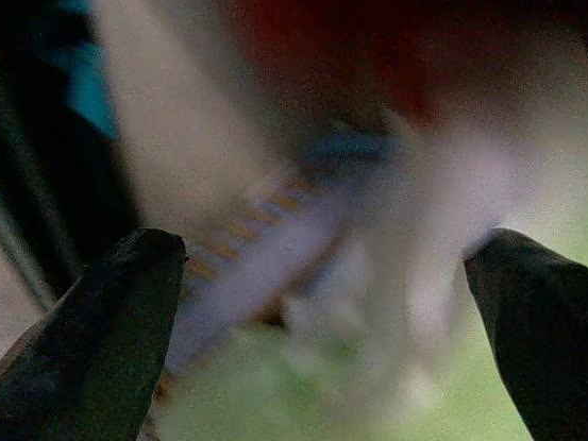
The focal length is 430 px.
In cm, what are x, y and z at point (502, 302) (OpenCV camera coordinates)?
(4.0, 1.6, 8.3)

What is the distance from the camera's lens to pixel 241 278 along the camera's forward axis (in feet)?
1.608

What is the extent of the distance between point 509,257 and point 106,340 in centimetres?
7.1

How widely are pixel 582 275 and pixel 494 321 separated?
0.022 metres

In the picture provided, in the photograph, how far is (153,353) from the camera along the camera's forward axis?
3.24 inches

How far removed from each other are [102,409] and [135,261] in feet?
0.081

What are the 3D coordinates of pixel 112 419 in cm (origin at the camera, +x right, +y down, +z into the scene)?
(-2.7, 3.0, 6.5)

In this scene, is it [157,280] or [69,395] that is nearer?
[69,395]

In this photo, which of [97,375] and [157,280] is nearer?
[97,375]

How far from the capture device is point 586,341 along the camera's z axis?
0.201ft

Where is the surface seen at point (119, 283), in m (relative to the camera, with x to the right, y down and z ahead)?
(-0.028, 0.010, 0.070)

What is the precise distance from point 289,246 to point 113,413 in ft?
1.452

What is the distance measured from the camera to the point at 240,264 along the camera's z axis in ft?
1.692

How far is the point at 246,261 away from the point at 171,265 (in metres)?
0.426

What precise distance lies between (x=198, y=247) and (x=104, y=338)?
0.537 m

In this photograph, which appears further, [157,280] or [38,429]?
[157,280]

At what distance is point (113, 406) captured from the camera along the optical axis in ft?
0.212

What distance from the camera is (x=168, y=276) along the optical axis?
8.8cm

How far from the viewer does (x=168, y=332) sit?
9.6 centimetres

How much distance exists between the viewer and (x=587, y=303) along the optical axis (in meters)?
0.065

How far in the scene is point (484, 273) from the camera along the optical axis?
3.56 inches
